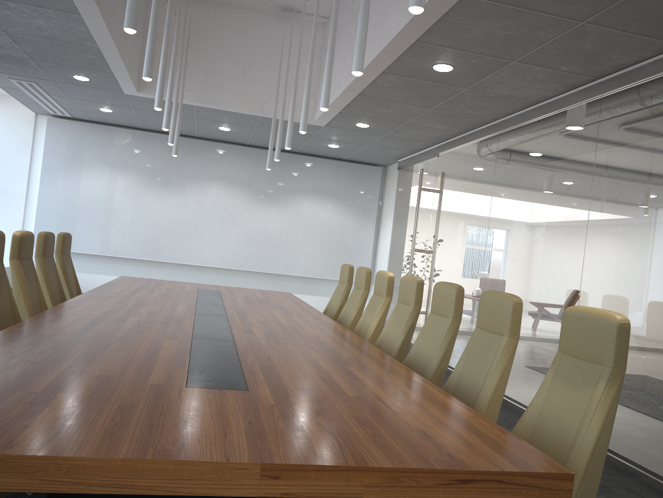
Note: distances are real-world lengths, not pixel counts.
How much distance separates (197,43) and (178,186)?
3.53 meters

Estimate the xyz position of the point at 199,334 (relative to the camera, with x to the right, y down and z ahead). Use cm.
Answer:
(-87, 56, 375)

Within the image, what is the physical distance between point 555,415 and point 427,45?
3.59 metres

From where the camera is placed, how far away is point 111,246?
11.1 meters

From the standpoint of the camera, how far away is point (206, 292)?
22.3ft

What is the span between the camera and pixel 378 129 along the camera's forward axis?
8.87 m

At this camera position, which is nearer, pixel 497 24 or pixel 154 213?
pixel 497 24

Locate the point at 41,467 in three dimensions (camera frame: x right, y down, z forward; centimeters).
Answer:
(-78, 59, 155)

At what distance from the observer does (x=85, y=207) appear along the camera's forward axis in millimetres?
10943

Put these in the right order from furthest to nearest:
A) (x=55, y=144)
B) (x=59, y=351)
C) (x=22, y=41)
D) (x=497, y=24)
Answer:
(x=55, y=144) → (x=22, y=41) → (x=497, y=24) → (x=59, y=351)

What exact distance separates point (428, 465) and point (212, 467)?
673 millimetres

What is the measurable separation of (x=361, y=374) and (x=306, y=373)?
32 cm

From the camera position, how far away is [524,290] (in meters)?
6.54

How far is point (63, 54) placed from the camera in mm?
6819

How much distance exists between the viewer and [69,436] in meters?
1.71

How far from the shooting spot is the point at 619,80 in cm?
533

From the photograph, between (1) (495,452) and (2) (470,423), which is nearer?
(1) (495,452)

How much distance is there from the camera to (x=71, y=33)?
238 inches

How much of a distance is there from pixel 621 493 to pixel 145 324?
12.1ft

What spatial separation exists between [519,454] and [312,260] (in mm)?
9953

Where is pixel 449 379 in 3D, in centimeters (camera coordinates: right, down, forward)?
(78, 87, 383)

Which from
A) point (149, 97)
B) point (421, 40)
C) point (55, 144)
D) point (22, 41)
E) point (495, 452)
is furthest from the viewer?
point (55, 144)
